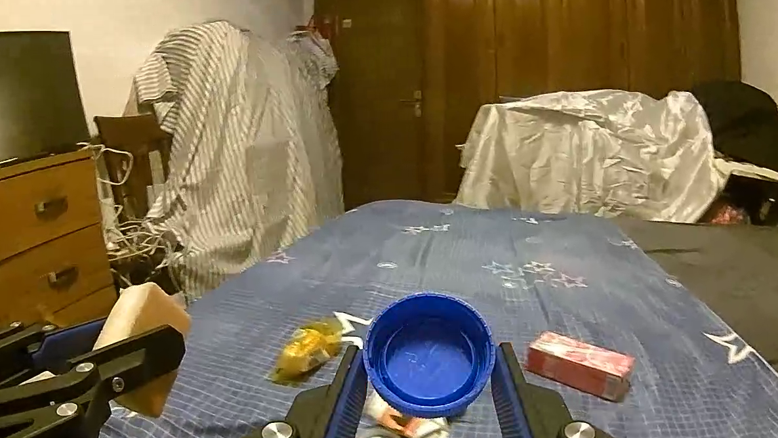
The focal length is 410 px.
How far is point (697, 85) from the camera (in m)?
1.712
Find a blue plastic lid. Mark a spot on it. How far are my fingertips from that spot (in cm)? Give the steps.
Where the fingertips would meet: pixel (431, 366), depth ≈ 12.9 cm
Blue plastic lid: pixel (427, 362), depth ≈ 11.0 cm
Forward = object depth − fingertip depth = 11.0 − 12.9 = -1.9 cm
Right of the fingertips ≈ -0.1 cm
Down from the fingertips ≈ -0.7 cm
Total distance = √(forward² + right² + down²) = √((-1.9)² + (-0.1)² + (-0.7)²) = 2.0 cm
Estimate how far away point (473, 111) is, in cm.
203.4
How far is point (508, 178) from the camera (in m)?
1.569
